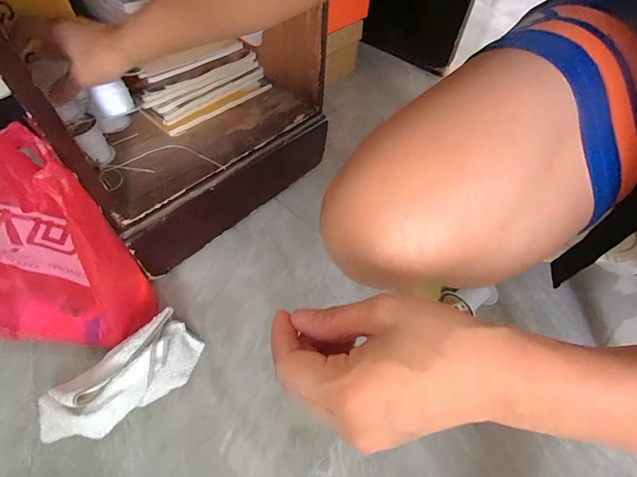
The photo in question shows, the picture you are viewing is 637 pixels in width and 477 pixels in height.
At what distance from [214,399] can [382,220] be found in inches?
13.97

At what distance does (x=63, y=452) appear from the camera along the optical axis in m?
0.388

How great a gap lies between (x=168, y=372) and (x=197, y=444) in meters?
0.091

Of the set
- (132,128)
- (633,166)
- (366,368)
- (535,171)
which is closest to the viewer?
(366,368)

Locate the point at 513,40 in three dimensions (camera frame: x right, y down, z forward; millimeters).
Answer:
(144, -146, 249)

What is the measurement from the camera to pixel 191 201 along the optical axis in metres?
0.472

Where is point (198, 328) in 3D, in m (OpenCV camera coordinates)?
(-0.171, 0.129, 0.483)

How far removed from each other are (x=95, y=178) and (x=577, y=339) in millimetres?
660

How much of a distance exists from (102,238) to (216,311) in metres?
0.182

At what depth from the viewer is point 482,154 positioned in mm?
208

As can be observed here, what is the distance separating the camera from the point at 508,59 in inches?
9.19

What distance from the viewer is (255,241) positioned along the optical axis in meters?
0.573

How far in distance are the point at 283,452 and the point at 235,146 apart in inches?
16.67

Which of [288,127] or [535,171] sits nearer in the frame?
[535,171]

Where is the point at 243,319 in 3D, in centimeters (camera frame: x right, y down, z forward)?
(-11.1, 11.9, 49.7)

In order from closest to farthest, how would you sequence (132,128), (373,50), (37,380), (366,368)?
(366,368)
(37,380)
(132,128)
(373,50)

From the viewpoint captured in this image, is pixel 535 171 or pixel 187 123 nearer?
pixel 535 171

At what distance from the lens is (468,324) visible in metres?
0.159

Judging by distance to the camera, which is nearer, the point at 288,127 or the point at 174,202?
the point at 174,202

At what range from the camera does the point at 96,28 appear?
1.188 ft

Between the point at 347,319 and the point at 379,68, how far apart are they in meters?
0.921

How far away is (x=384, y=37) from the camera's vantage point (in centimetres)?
89.8

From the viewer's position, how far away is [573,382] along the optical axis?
0.148m
